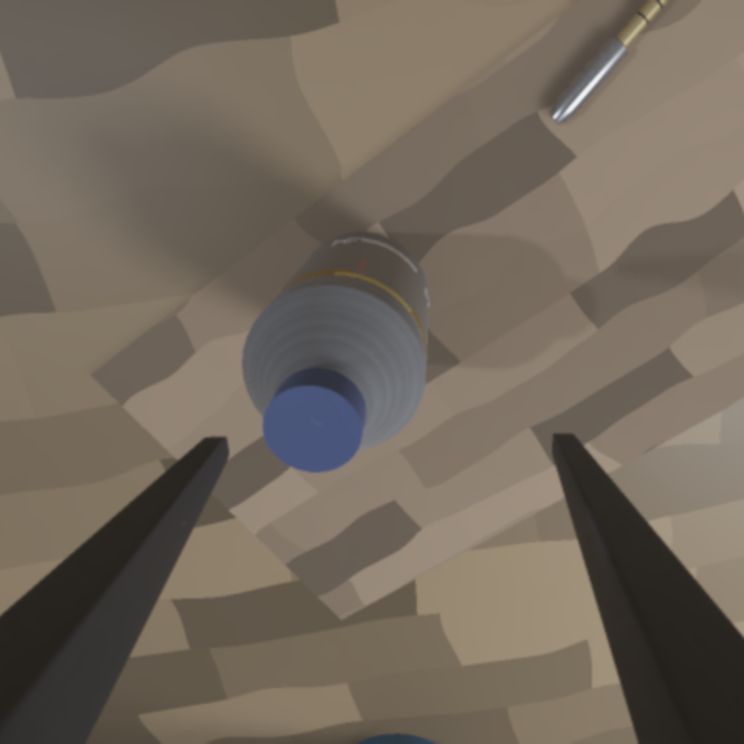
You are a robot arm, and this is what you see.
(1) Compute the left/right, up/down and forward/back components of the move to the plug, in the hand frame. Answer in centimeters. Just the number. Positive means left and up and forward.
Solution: (-8.1, 8.5, 16.8)
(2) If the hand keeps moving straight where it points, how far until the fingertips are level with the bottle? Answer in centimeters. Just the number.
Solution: 6.4
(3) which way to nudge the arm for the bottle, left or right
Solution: left
